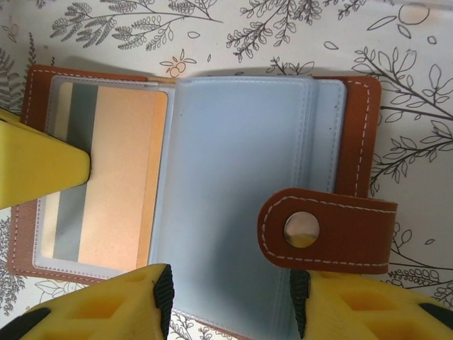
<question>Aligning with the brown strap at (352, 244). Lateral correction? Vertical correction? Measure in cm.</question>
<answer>About 3 cm right and 2 cm up.</answer>
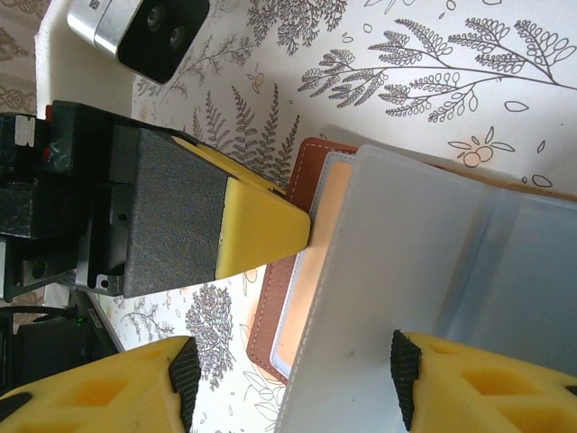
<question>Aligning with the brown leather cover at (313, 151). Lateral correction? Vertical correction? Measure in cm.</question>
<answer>About 1 cm right and 3 cm up.</answer>
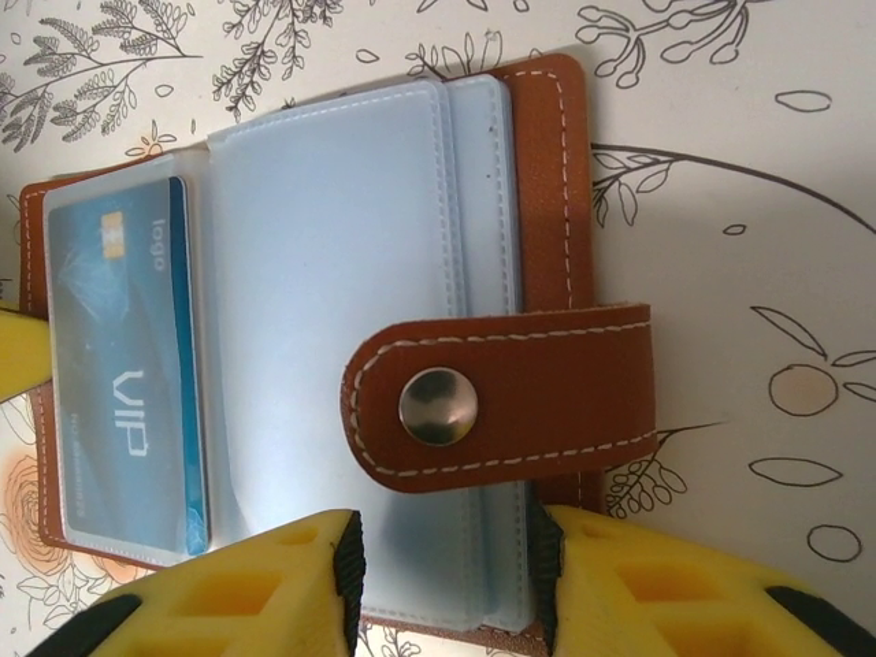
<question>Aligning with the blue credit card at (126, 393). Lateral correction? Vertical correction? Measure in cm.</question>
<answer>About 8 cm left and 0 cm up.</answer>
